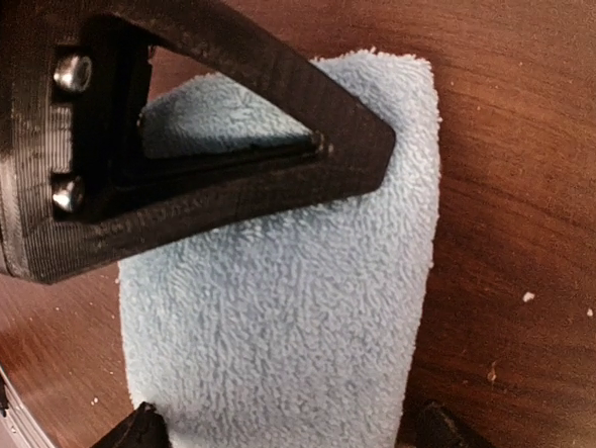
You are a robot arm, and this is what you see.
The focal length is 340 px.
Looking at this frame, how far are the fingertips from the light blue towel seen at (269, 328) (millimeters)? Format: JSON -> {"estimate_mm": 35}
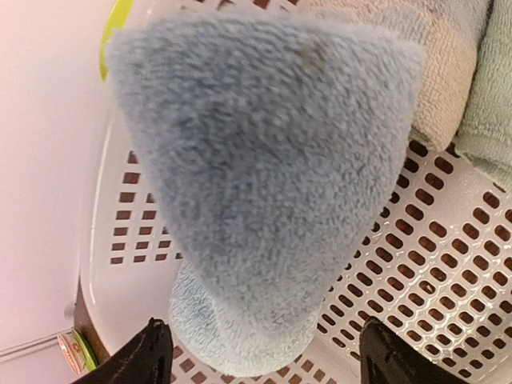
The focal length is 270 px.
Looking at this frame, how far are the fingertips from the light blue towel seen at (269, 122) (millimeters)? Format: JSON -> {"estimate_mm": 78}
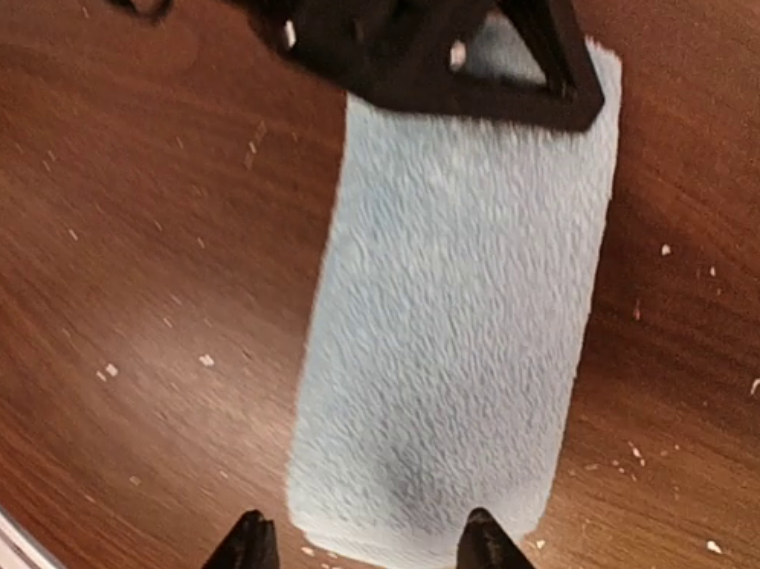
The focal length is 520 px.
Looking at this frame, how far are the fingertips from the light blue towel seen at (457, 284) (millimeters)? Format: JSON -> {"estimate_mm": 83}
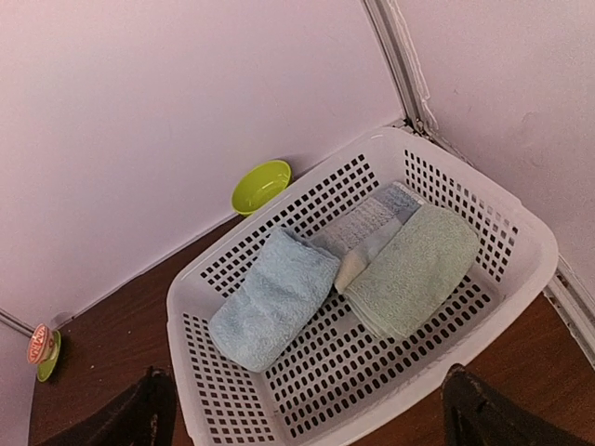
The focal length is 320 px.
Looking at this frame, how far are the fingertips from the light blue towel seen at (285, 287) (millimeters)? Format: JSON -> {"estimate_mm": 227}
